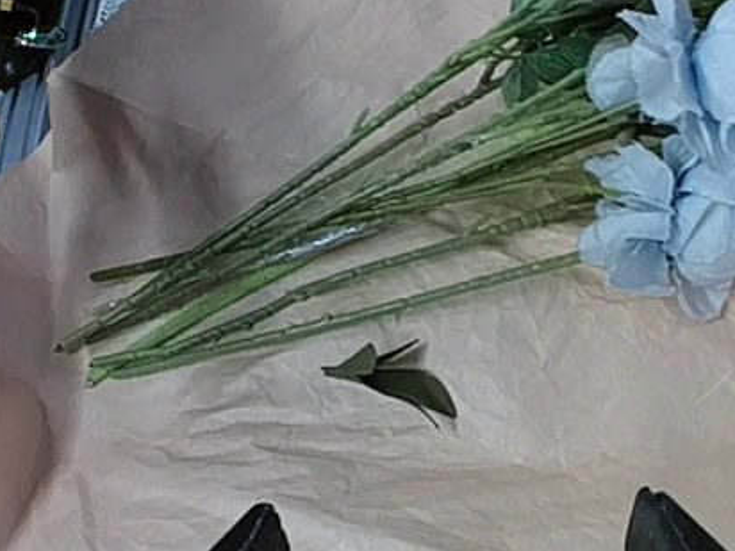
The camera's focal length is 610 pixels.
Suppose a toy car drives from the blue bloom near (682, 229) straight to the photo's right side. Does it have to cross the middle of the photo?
no
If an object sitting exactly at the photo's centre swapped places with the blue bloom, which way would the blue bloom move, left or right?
left
